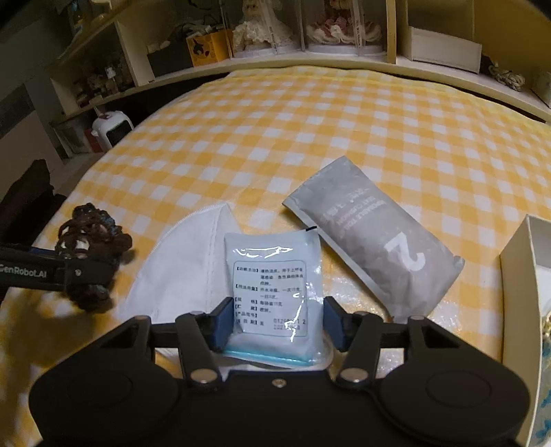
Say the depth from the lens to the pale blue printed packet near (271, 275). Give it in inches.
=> About 5.5 inches.
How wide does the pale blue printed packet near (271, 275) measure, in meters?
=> About 0.049 meters.
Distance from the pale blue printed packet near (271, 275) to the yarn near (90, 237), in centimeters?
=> About 15.8 centimeters.
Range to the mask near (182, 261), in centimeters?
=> About 18.6 centimeters.
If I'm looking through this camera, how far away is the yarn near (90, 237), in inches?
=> About 6.7 inches.
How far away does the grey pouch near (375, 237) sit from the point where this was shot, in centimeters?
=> About 16.6 centimeters.
